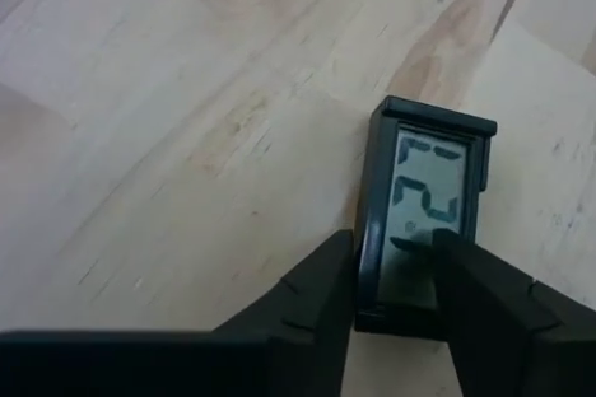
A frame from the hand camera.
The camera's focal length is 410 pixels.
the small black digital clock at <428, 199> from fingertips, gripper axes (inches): right 0.4 / up 0.4 / forward 0.3
